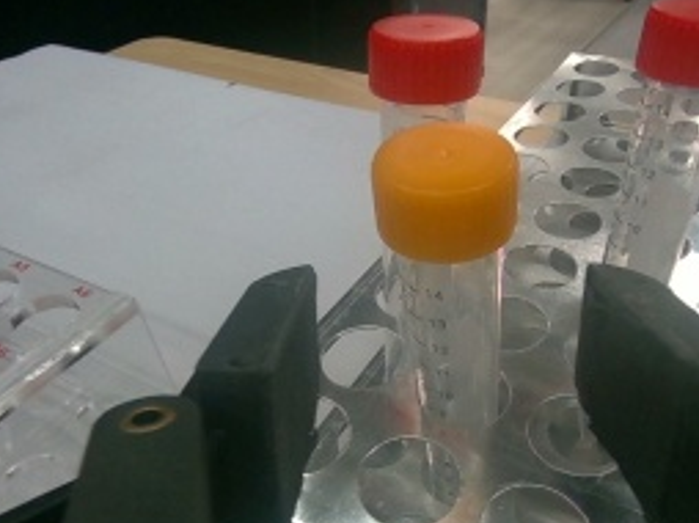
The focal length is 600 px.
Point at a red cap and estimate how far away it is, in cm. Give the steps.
Location: (425, 48)
Edges: (370, 59), (482, 59)
Apparent span = 482 − 370 = 112 px
Actual span ≈ 2.0 cm
Distance from the camera = focal length × actual span ÷ apparent span = 600 × 2.0 ÷ 112 = 10.7 cm
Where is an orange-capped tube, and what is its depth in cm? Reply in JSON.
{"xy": [444, 161], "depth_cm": 8.1}
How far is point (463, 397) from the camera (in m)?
0.114
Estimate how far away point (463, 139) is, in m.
0.085
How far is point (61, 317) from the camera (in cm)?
14.8
